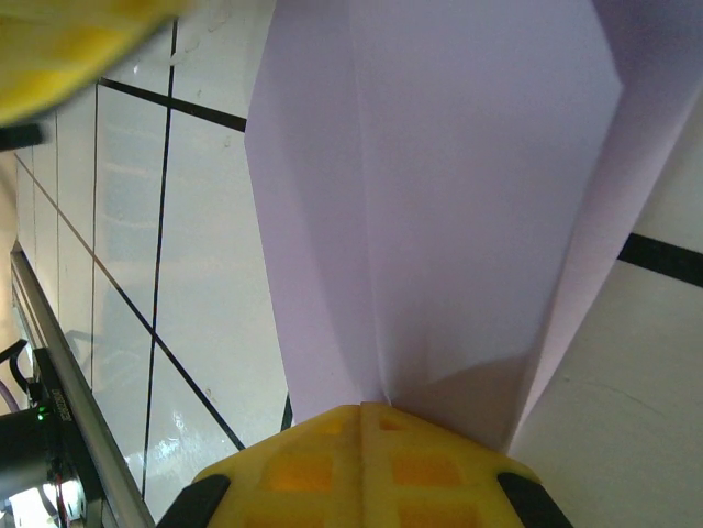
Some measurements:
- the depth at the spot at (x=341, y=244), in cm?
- 9.8cm
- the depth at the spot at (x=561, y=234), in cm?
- 6.4cm
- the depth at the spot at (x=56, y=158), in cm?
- 31.5cm
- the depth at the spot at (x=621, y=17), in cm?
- 5.6cm
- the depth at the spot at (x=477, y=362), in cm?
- 7.5cm
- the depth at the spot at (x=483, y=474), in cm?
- 6.2cm
